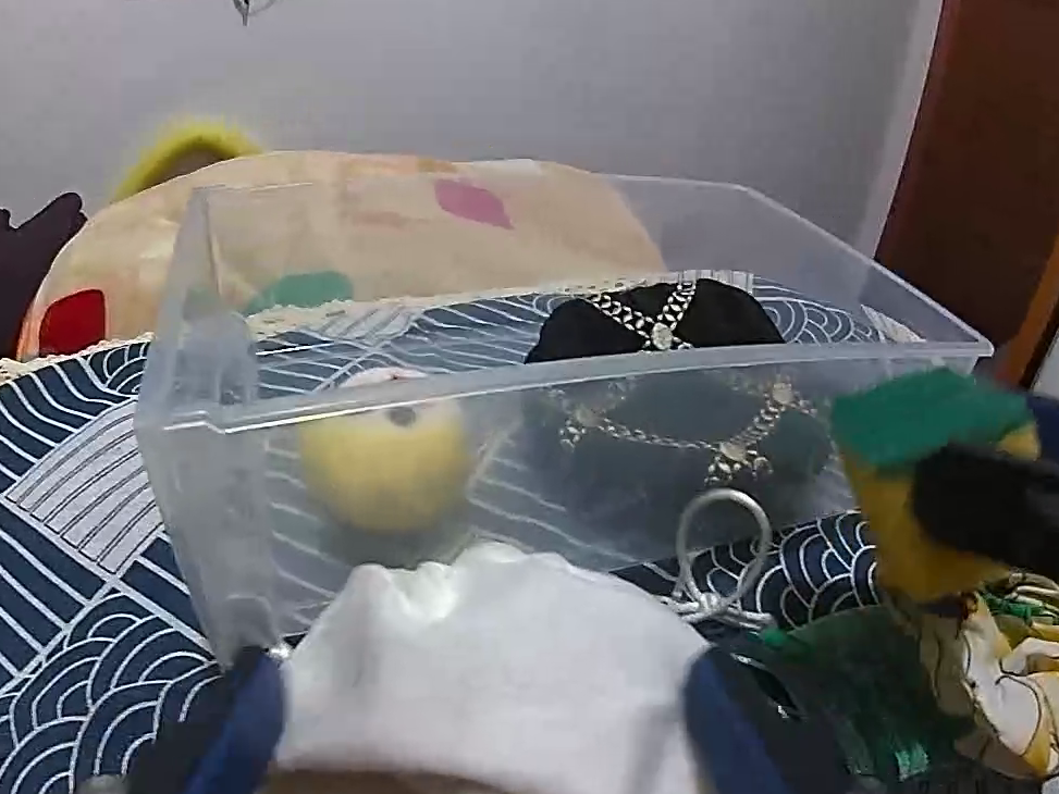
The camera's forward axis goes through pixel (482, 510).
(1) Camera-frame coordinates of the yellow plush ball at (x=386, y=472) (x forward, y left, z up), in inches?
Solution: (5.3, 0.8, 0.1)
